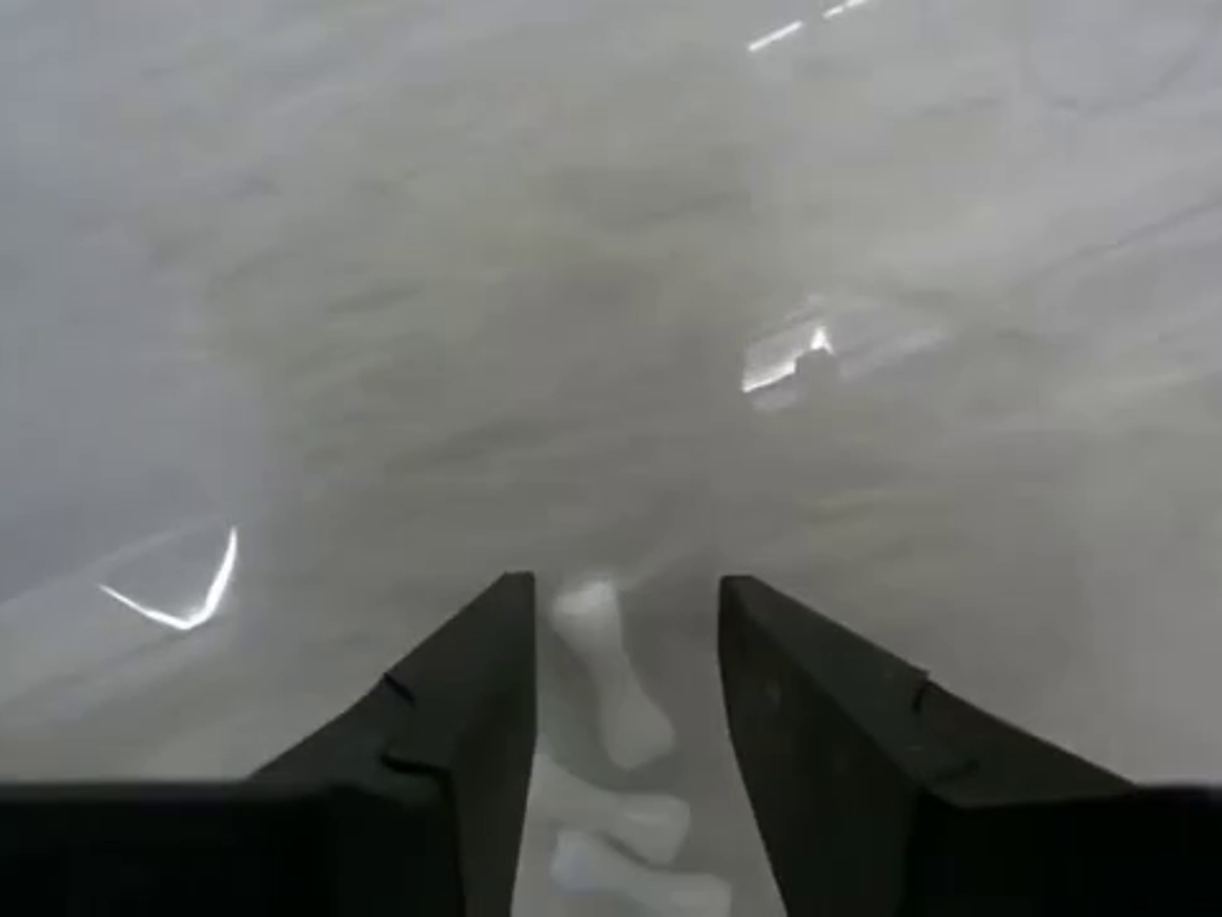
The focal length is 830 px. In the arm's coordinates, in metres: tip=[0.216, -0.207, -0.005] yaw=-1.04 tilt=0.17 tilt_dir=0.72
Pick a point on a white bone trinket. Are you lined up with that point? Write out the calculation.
White bone trinket: pixel (599, 686)
Where the gripper would land: (630, 607)
Error right in the picture ≈ -0.004 m
Error up in the picture ≈ -0.011 m
Picture right, in the arm's axes = (cos(yaw), sin(yaw)) = (cos(-1.04), sin(-1.04)) = (0.506, -0.862)
Picture up, in the arm's axes = (-sin(yaw), cos(yaw)) = (0.862, 0.506)
Move = error right · picture right + error up · picture up = -0.004 · (0.506, -0.862) + (-0.011) · (0.862, 0.506) = (-0.012, -0.002) m
Target = tip + move = (0.216, -0.207) + (-0.012, -0.002) = (0.204, -0.209) m
Distance to move = √((-0.012)² + (-0.002)²) = 0.012 m
Lined up (within 0.02 m)? 0.012 < 0.02, so yes
